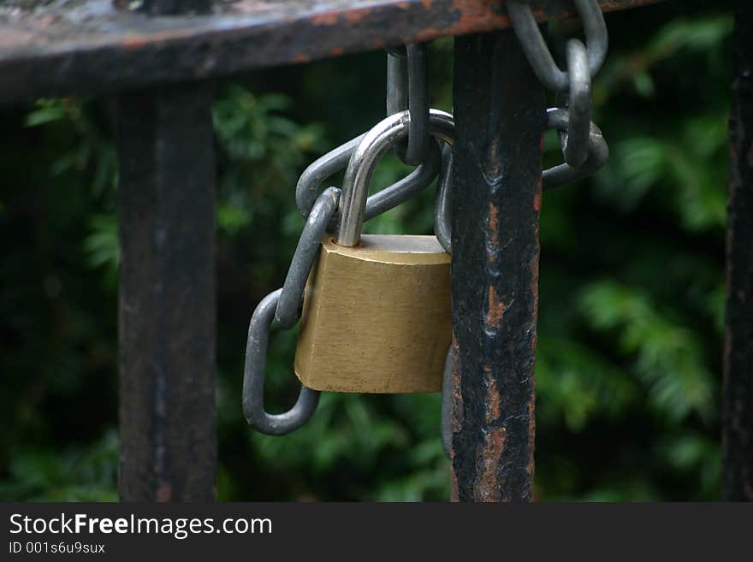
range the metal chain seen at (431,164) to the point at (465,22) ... 6.3 centimetres.
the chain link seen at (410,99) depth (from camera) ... 39.5 centimetres.
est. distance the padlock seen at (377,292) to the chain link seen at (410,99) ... 6.2 centimetres.
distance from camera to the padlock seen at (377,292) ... 43.0 centimetres.
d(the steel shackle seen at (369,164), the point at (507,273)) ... 4.7 centimetres.
